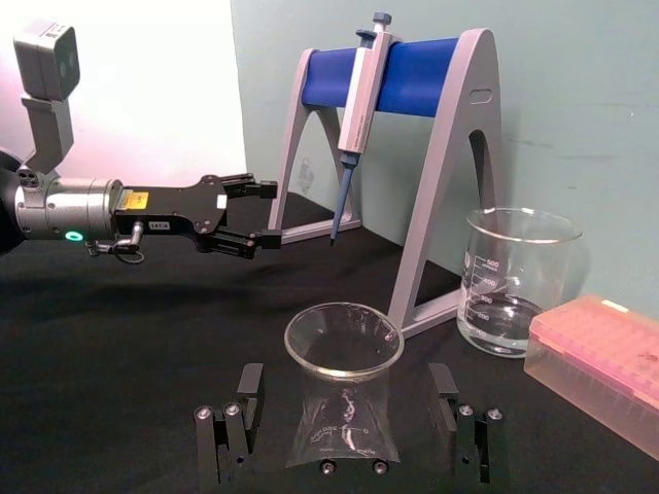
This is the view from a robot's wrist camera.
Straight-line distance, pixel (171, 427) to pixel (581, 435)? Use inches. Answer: I get 11.7 in.
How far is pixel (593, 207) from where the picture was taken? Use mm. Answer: Looks like 363 mm.
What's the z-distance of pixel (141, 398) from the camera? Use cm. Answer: 32.3 cm.
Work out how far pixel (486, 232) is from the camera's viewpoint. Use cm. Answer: The camera is 33.5 cm from pixel (486, 232).
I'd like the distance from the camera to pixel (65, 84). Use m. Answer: About 0.283 m.
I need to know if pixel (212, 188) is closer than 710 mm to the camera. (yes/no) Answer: Yes
